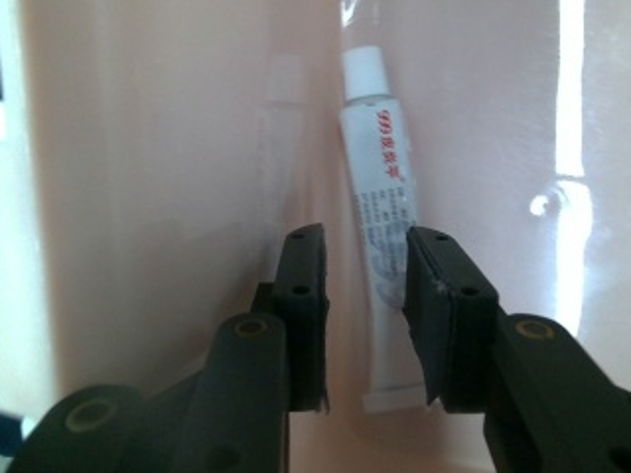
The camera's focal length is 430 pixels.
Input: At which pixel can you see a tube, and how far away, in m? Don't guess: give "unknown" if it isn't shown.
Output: [383, 207], 0.14 metres
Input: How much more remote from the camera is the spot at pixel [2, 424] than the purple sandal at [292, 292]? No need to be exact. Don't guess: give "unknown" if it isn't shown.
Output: unknown
